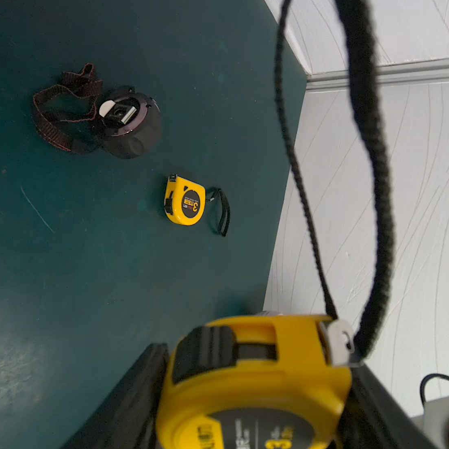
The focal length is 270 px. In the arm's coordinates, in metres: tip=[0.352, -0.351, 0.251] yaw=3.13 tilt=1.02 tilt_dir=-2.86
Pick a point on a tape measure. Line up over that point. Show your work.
Tape measure: at (258, 384)
Spot straight below the gripper: (3, 238)
Gap right in the picture ≈ -0.019 m (measured parallel to the ground, though from here the point appears right of the landing spot)
Gap up in the picture ≈ 0.015 m (measured parallel to the ground, though from here the point appears below the landing spot)
Picture right, in the arm's axes = (cos(yaw), sin(yaw)) = (cos(3.13), sin(3.13)) = (-1.000, 0.012)
Picture up, in the arm's axes = (-sin(yaw), cos(yaw)) = (-0.012, -1.000)
Move = gap right · picture right + gap up · picture up = -0.019 · (-1.000, 0.012) + 0.015 · (-0.012, -1.000) = (0.019, -0.015) m
Goal = tip + move = (0.352, -0.351) + (0.019, -0.015) = (0.371, -0.366) m
Distance to move = √(0.019² + (-0.015)²) = 0.024 m
Lined up to begin with (within 0.02 m)? 0.024 ≥ 0.02, so no
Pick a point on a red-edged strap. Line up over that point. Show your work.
Red-edged strap: at (81, 84)
Spot straight below the gripper: (3, 238)
Gap right in the picture ≈ 0.072 m
Gap up in the picture ≈ 0.118 m
Picture right, in the arm's axes = (cos(yaw), sin(yaw)) = (cos(3.13), sin(3.13)) = (-1.000, 0.012)
Picture up, in the arm's axes = (-sin(yaw), cos(yaw)) = (-0.012, -1.000)
Move = gap right · picture right + gap up · picture up = 0.072 · (-1.000, 0.012) + 0.118 · (-0.012, -1.000) = (-0.073, -0.117) m
Goal = tip + move = (0.352, -0.351) + (-0.073, -0.117) = (0.279, -0.468) m
Distance to move = √((-0.073)² + (-0.117)²) = 0.138 m
Lined up to begin with (within 0.02 m)? 0.138 ≥ 0.02, so no
